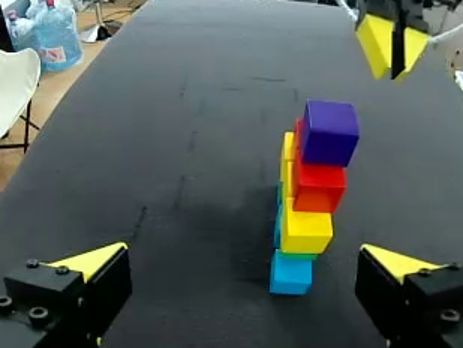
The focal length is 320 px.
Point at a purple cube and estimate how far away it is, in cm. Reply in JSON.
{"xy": [328, 135], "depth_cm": 18.5}
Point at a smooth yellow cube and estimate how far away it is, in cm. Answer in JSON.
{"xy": [306, 231], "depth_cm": 19.6}
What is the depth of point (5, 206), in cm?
28.3
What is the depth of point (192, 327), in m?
0.222
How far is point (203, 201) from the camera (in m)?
0.315
